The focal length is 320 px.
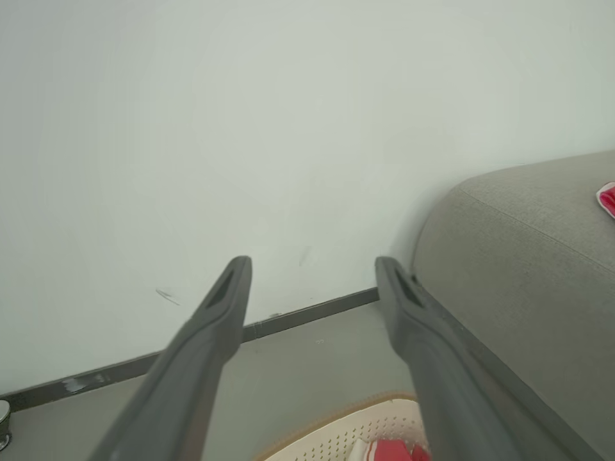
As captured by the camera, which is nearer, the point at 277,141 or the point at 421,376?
the point at 421,376

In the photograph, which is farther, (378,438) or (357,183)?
(357,183)

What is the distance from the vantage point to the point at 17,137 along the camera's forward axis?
368 mm

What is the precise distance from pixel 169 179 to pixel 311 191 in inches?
8.99

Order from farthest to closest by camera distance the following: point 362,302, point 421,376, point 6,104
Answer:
point 362,302, point 6,104, point 421,376

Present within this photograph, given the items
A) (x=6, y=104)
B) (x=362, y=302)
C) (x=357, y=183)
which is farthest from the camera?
(x=362, y=302)

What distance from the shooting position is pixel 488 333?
528mm

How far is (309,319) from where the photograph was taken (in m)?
0.73

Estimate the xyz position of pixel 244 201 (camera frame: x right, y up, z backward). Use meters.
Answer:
(-0.102, 0.047, -0.520)

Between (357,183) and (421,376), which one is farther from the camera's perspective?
(357,183)

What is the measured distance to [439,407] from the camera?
62 mm

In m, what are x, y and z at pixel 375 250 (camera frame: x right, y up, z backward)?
(0.153, -0.044, -0.697)

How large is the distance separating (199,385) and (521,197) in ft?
1.87

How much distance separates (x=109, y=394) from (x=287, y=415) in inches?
13.29

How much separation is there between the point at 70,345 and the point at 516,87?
943 millimetres

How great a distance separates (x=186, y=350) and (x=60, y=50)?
431mm

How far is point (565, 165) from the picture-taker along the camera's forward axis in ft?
1.87

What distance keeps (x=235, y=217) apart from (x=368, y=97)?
291 mm

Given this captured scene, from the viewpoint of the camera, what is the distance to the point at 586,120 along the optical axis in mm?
708

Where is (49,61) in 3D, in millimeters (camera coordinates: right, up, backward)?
(-287, 188, -341)

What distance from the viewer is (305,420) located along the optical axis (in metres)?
0.55

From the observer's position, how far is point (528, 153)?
0.70 m

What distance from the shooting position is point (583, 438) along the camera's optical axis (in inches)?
15.95
